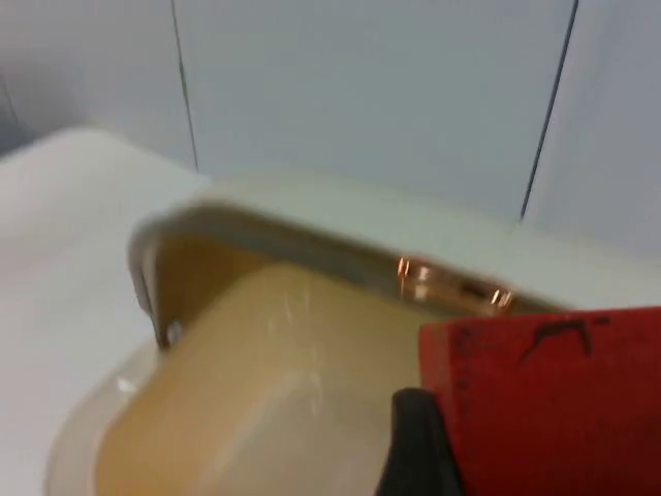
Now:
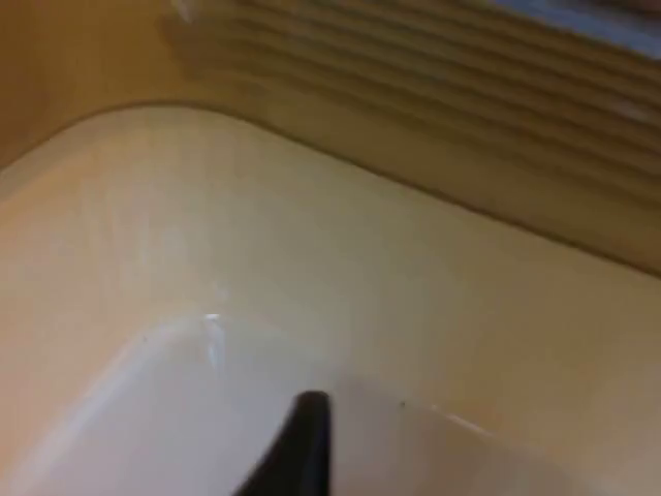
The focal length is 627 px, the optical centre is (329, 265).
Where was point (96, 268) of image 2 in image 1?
[248, 349]
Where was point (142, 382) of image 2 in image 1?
[274, 419]
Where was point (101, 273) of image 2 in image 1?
[250, 352]
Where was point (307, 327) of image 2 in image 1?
[377, 381]
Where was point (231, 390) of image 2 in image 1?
[330, 423]
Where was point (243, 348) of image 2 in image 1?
[336, 396]
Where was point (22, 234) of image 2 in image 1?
[213, 334]
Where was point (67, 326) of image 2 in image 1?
[233, 385]
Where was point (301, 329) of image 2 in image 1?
[373, 382]
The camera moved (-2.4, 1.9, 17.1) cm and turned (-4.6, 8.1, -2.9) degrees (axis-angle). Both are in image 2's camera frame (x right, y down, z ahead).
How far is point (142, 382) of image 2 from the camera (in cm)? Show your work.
Same point in image 1: (274, 419)
Lens distortion: small
Corrected for the turn = (274, 419) rotated by (4.6, -8.1, 2.9) degrees = (178, 364)
Disparity in x = 178 − 142 = 36 px
Pixels from centre = 178 − 329 = -151 px
Depth = (focal length × move right − pixels from centre × move ahead) / disparity = (627 × (-2.4) − (-151) × 17.1) / 36 = (-1504.8 − (-2582.1)) / 36 = 1077.3 / 36 = 29.9 cm
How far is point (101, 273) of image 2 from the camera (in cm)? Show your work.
Same point in image 1: (250, 352)
Lens distortion: small
Corrected for the turn = (250, 352) rotated by (4.6, -8.1, 2.9) degrees = (156, 296)
Disparity in x = 156 − 101 = 55 px
Pixels from centre = 156 − 329 = -173 px
Depth = (focal length × move right − pixels from centre × move ahead) / disparity = (627 × (-2.4) − (-173) × 17.1) / 55 = (-1504.8 − (-2958.3)) / 55 = 1453.5 / 55 = 26.4 cm
